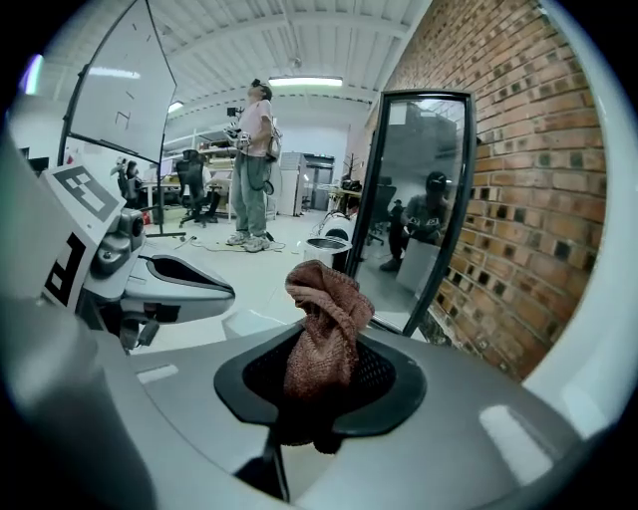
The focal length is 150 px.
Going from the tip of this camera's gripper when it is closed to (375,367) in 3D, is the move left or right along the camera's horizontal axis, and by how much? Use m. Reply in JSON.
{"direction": "right", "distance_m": 0.038}

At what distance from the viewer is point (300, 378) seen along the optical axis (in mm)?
78

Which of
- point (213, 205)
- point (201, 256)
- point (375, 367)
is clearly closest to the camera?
point (375, 367)

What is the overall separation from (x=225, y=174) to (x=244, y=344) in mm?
3328

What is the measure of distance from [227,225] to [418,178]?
2.610m

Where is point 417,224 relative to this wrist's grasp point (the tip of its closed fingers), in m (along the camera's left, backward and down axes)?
(-0.356, -0.381, -0.145)

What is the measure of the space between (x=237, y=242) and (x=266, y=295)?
0.967 meters

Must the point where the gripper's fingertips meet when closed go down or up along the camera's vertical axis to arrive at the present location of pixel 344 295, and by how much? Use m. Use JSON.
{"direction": "up", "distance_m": 0.023}

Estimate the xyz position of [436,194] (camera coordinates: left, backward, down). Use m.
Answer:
(-0.397, -0.427, -0.191)

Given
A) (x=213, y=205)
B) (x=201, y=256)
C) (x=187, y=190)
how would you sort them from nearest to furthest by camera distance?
(x=201, y=256), (x=187, y=190), (x=213, y=205)

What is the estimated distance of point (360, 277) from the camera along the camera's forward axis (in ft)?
2.193

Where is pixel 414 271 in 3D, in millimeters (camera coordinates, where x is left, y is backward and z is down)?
(-356, -518, 82)

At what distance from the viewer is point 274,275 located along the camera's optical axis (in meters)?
1.003

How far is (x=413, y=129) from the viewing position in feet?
1.382

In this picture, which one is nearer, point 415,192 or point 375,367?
point 375,367

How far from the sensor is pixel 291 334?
88mm

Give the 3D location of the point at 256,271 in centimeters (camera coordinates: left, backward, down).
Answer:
(45.6, -101.6, 15.3)

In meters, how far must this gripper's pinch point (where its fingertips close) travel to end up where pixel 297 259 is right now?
1.235

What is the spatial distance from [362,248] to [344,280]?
0.551m

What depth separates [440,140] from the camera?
0.373 meters

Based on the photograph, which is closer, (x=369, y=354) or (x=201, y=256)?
(x=369, y=354)

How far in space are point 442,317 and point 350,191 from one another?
1.942 meters

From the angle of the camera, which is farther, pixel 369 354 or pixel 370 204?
pixel 370 204

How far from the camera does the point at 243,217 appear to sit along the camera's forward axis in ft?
4.902

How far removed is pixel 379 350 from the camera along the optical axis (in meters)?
0.071

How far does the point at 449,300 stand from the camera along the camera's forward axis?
1.694ft

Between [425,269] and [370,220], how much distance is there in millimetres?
285
